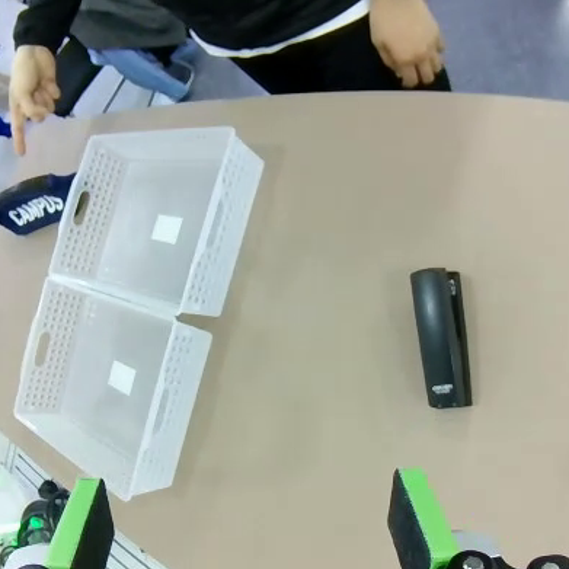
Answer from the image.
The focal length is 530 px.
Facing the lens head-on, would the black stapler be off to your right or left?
left
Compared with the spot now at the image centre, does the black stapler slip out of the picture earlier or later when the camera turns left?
earlier
